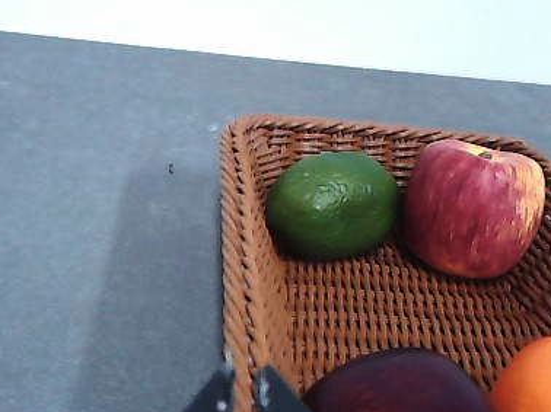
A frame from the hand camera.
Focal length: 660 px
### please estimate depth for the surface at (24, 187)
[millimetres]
421 mm.

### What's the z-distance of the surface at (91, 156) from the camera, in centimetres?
47.1 cm.

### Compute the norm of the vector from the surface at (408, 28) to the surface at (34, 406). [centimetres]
58.5 cm.

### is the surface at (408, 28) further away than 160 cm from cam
No.

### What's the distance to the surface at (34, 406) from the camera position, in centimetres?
26.7 cm.

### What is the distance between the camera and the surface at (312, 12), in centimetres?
70.8 cm.

